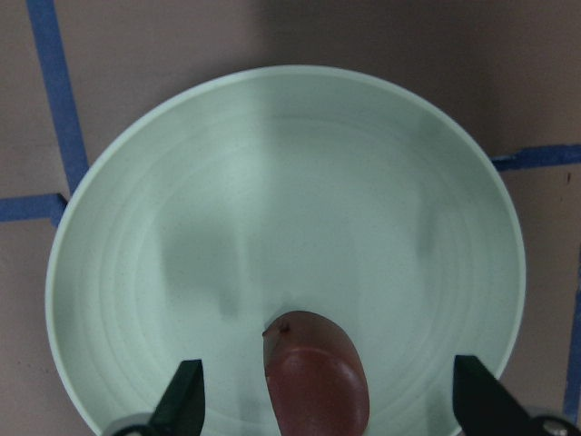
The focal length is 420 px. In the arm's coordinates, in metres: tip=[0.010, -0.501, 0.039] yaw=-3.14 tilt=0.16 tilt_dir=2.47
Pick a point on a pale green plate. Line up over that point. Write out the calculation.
Pale green plate: at (279, 190)
Going straight down, the gripper lands at: (323, 364)
Gap right in the image ≈ -0.013 m
Gap up in the image ≈ 0.064 m
Image right, in the arm's axes = (cos(yaw), sin(yaw)) = (cos(-3.14), sin(-3.14)) = (-1.000, -0.002)
Image up, in the arm's axes = (-sin(yaw), cos(yaw)) = (0.002, -1.000)
Move = gap right * image right + gap up * image up = -0.013 * (-1.000, -0.002) + 0.064 * (0.002, -1.000) = (0.013, -0.064) m
New position = tip + move = (0.010, -0.501) + (0.013, -0.064) = (0.023, -0.565) m
Distance to move = sqrt(0.013^2 + (-0.064)^2) = 0.065 m
Lined up already (within 0.02 m)? 0.065 >= 0.02, so no
